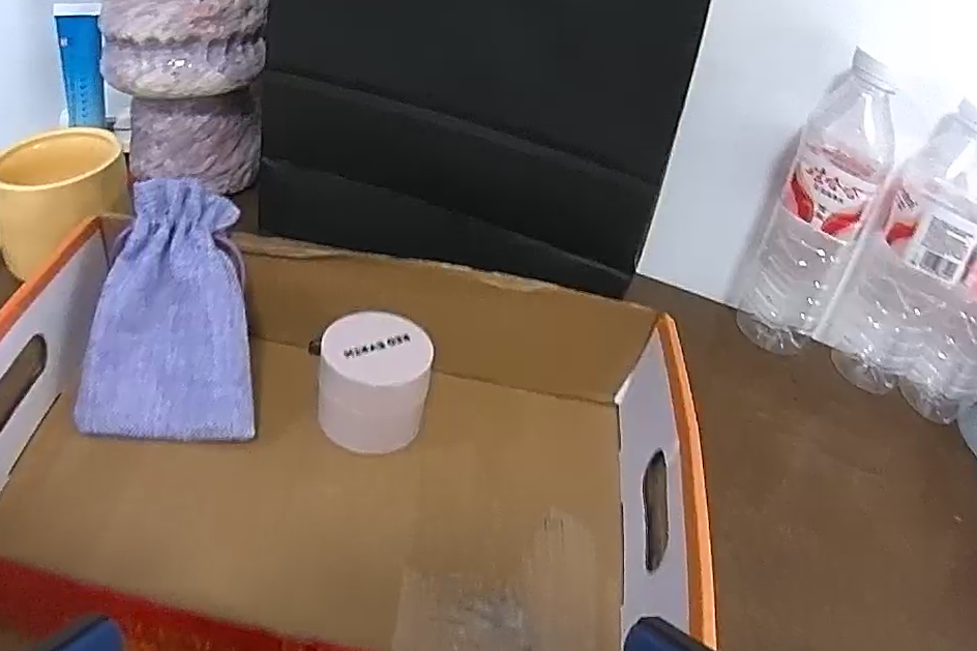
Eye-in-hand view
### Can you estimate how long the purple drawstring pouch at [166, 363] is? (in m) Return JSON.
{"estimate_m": 0.135}

